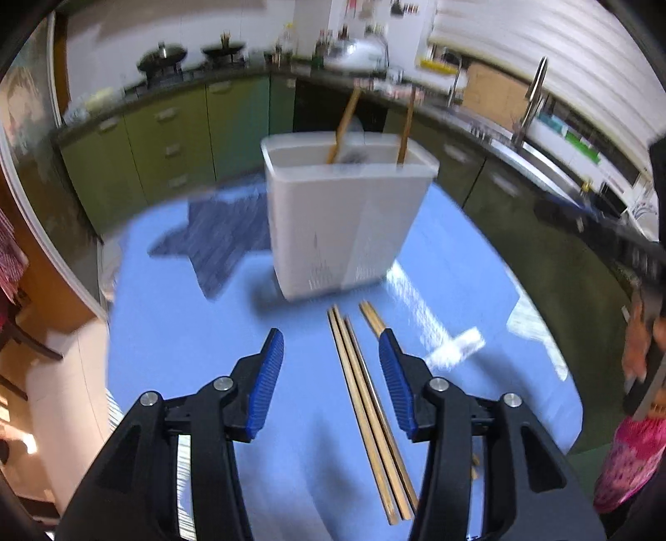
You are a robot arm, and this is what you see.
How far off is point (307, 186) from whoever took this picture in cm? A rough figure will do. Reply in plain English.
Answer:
Around 17 cm.
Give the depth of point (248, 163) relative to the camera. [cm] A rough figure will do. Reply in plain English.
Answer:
About 158 cm from the camera.
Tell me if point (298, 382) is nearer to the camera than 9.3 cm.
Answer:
No
